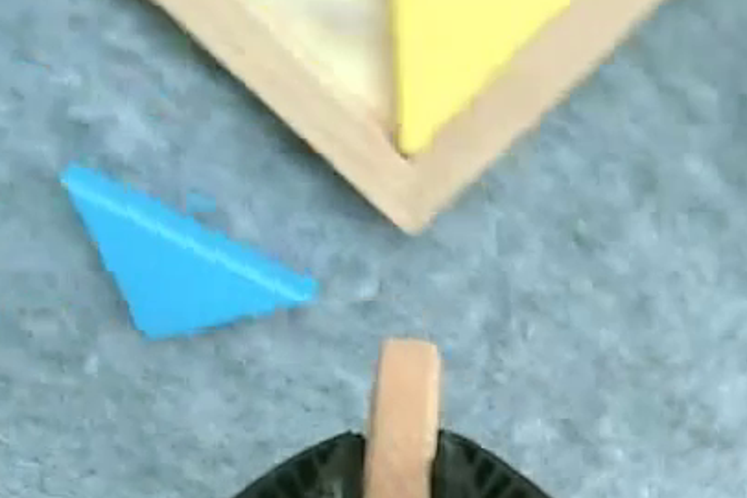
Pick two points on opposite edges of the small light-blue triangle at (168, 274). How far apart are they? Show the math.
True size ≈ 2.3 cm
Edges: (140, 330), (195, 221)
Apparent size = √((195 - 140)² + (330 - 221)²) = 122 px
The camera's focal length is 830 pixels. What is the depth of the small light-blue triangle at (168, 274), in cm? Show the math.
Depth = focal length · true size / apparent size = 830 · 2.3 / 122 = 15.6 cm
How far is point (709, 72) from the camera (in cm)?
13.6
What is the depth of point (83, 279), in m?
0.159
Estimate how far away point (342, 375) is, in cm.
16.7
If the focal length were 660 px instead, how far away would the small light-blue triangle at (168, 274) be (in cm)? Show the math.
Depth = focal length · true size / apparent size = 660 · 2.3 / 122 = 12.4 cm
